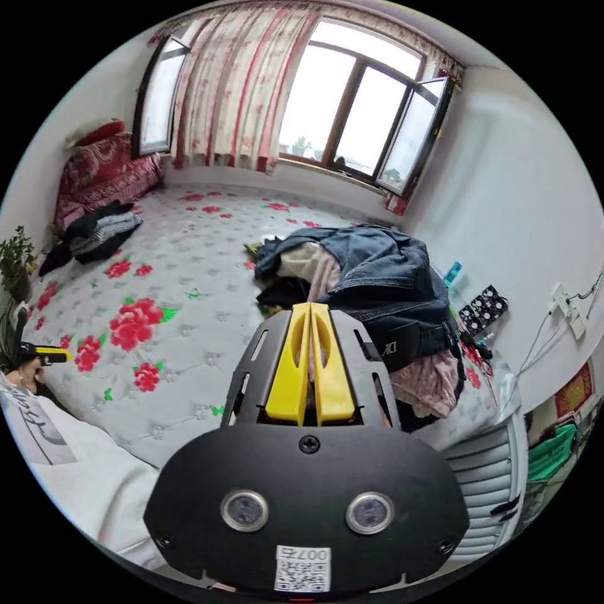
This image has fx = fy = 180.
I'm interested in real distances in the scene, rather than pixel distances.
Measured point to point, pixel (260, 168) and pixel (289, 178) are 0.3 m apart.
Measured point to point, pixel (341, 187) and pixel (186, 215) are 1.4 m apart.
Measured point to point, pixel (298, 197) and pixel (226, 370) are 1.7 m apart.
